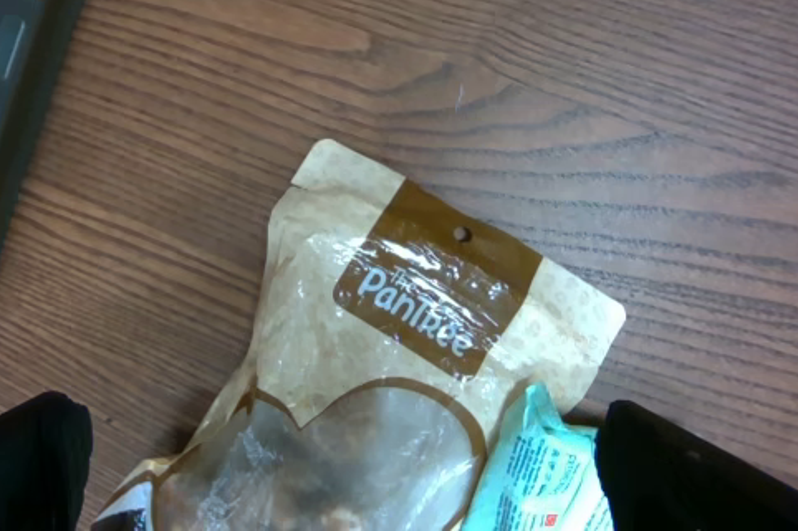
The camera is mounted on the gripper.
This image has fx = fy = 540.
fingertip plane to the tan Panitee pouch seen at (423, 316): 11.4 cm
the teal packet seen at (540, 492) fingertip range: 15.0 cm
